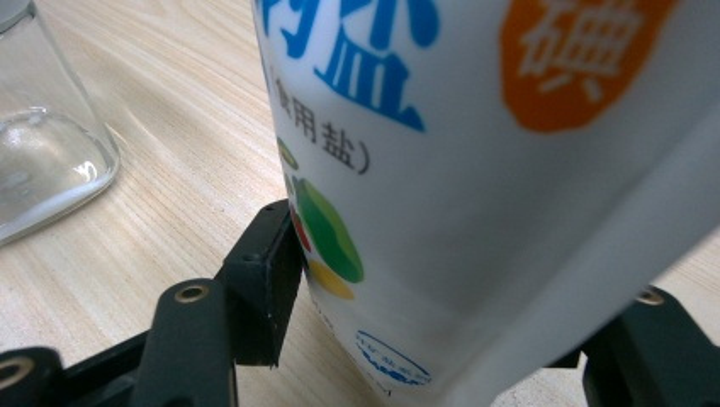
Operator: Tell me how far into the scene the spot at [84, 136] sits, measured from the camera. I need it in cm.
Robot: roughly 16.3 cm
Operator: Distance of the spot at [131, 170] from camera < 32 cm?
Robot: yes
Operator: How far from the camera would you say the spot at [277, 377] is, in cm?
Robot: roughly 11.2 cm
